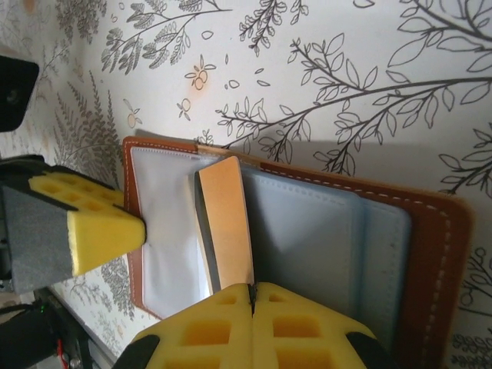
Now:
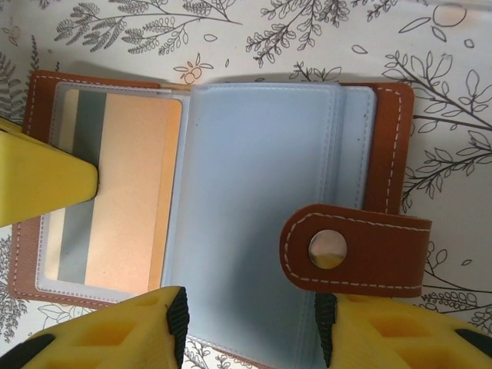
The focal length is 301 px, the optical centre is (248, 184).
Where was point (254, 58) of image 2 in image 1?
[250, 46]
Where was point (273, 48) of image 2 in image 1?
[266, 30]
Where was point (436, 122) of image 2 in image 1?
[488, 83]
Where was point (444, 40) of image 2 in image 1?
out of view
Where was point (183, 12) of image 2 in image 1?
[180, 14]
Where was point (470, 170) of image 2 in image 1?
out of view
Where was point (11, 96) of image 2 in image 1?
[89, 126]
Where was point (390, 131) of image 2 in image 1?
moved
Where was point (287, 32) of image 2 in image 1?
[276, 5]
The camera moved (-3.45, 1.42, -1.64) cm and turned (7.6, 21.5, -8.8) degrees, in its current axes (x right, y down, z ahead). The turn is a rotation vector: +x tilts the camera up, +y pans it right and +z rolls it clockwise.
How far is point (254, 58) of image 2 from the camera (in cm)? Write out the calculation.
Match in image 1: (250, 46)
Lens distortion: small
With the camera's turn undone = (250, 46) rotated by (-7.6, -21.5, 8.8) degrees = (154, 79)
Disparity in x = 154 - 254 = -100 px
Pixels from centre = 154 - 248 = -94 px
Depth = (focal length * move right - pixels from centre * move ahead) / disparity = (301 * (-3.45) - (-94) * (-1.64)) / (-100) = (-1038.45 - 154.16) / (-100) = -1192.61 / (-100) = 11.9 cm
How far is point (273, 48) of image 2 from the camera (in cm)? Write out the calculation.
Match in image 1: (266, 30)
Lens distortion: small
With the camera's turn undone = (266, 30) rotated by (-7.6, -21.5, 8.8) degrees = (173, 69)
Disparity in x = 173 - 273 = -100 px
Pixels from centre = 173 - 248 = -75 px
Depth = (focal length * move right - pixels from centre * move ahead) / disparity = (301 * (-3.45) - (-75) * (-1.64)) / (-100) = (-1038.45 - 123) / (-100) = -1161.45 / (-100) = 11.6 cm
